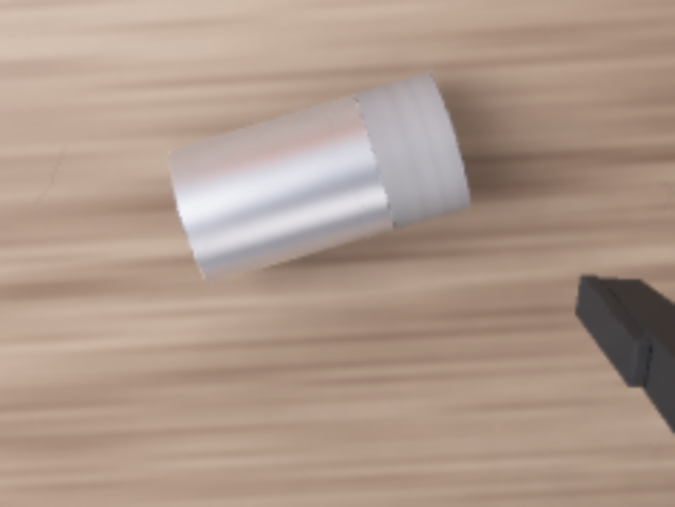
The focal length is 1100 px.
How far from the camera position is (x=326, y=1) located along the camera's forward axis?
20.6 centimetres

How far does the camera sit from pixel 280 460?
0.238 metres

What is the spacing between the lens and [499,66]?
0.213 m

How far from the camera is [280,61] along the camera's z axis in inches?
8.24

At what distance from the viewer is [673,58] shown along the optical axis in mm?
215
